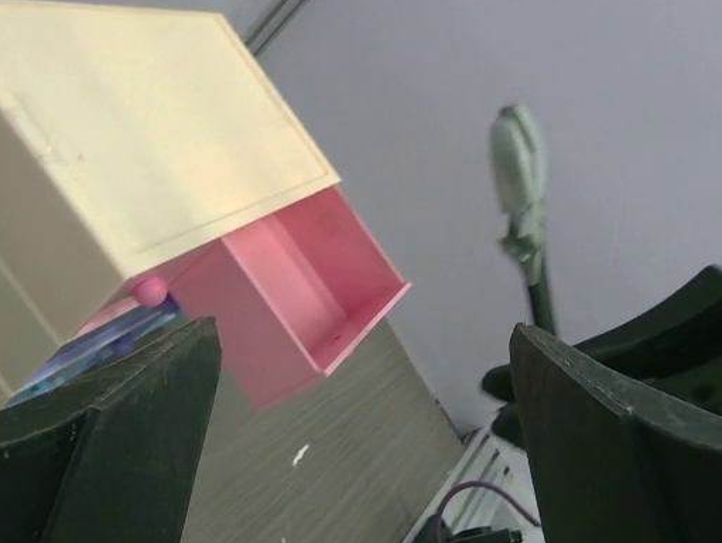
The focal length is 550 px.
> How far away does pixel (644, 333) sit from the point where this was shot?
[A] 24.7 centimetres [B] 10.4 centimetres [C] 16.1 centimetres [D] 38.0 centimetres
A
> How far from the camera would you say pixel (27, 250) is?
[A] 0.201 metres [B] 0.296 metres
B
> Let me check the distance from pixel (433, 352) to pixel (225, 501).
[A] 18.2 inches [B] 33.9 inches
A
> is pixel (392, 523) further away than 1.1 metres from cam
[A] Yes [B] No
B
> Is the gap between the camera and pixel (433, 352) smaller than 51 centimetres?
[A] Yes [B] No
B
